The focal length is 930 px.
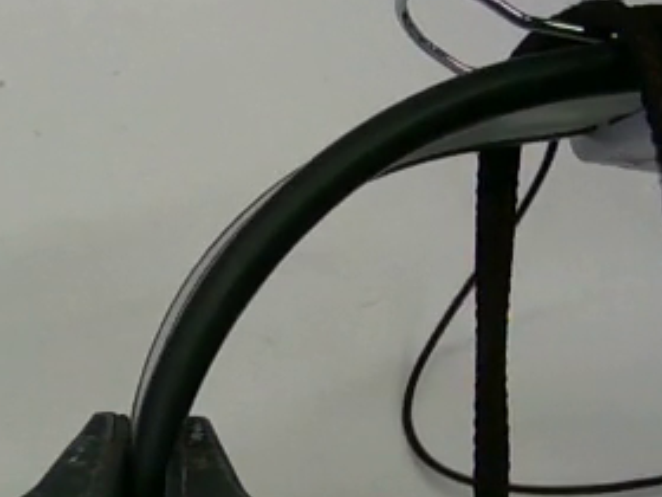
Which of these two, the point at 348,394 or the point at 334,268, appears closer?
the point at 348,394

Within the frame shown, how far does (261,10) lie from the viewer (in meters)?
0.652

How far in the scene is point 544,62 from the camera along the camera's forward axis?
14.2 centimetres

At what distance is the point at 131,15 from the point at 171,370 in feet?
1.741

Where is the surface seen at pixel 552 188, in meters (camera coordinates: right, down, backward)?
(0.134, -0.036, -0.606)

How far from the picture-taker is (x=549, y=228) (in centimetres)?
58.0

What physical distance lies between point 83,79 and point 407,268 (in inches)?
8.94

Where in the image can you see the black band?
(275,228)

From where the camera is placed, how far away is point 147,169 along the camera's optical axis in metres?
0.525

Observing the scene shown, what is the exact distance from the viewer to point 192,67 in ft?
1.948

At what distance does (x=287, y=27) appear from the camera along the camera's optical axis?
0.646 m

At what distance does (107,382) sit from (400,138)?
0.323m

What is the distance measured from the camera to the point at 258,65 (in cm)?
61.2

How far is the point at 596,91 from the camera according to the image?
0.472 feet

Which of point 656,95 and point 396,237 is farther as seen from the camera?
point 396,237

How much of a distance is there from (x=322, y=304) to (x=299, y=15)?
0.827ft

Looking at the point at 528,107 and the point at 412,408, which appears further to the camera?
the point at 412,408

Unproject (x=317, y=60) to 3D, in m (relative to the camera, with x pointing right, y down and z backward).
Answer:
(-0.011, -0.123, -0.631)
